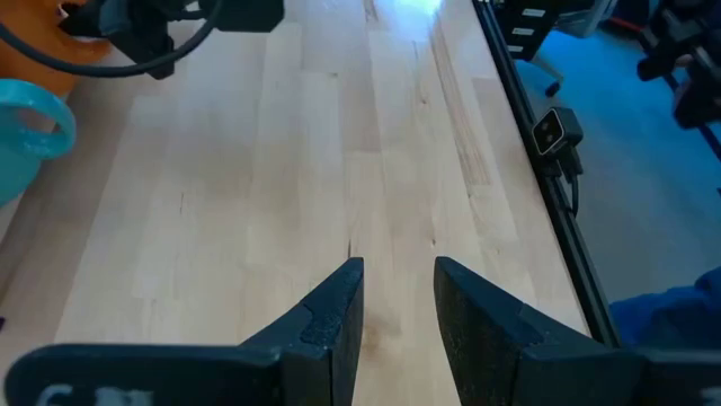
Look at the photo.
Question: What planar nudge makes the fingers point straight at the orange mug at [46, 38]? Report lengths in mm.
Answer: 285mm left, 85mm up.

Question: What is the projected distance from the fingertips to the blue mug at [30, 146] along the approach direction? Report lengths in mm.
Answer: 194mm.

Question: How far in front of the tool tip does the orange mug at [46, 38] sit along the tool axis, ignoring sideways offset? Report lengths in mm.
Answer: 246mm.

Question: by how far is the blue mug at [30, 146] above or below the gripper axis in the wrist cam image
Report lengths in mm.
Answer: 2mm up.

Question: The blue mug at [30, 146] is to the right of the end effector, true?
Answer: No.

